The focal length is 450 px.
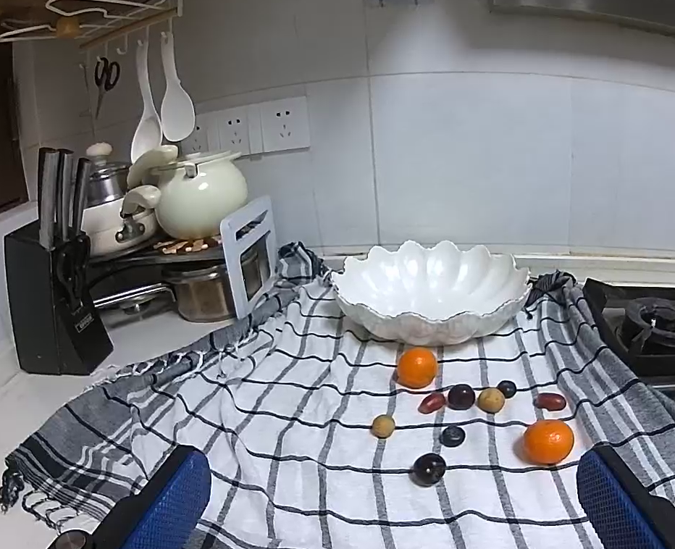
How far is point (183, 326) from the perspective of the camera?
70.7cm

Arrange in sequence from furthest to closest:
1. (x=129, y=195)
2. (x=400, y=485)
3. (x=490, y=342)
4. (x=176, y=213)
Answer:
(x=176, y=213), (x=129, y=195), (x=490, y=342), (x=400, y=485)

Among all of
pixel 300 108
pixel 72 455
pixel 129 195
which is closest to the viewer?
pixel 72 455

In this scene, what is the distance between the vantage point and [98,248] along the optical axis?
67.6 cm

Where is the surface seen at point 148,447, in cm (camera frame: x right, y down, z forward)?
(-20.7, 17.7, 42.0)

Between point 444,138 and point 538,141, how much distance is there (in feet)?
0.51

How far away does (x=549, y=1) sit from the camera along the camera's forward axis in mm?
492

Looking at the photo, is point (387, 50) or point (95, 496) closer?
point (95, 496)

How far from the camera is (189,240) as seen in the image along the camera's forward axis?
2.255ft

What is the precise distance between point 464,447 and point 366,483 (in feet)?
0.33

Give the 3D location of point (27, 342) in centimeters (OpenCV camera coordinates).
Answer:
(-49.8, 9.0, 57.7)

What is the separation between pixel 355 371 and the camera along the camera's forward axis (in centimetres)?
52.7

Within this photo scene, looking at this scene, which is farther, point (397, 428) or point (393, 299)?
point (393, 299)

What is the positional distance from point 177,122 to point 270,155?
180 mm

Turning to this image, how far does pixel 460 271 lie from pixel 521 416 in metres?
0.34

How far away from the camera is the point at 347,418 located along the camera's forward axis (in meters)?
0.44

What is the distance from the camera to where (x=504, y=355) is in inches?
20.39

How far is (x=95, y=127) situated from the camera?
0.73 m

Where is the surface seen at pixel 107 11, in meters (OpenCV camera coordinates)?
(-0.366, -0.412, 0.535)

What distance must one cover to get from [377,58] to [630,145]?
0.45 metres

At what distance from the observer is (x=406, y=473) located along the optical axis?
1.184 feet

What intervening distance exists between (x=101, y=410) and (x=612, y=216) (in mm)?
842
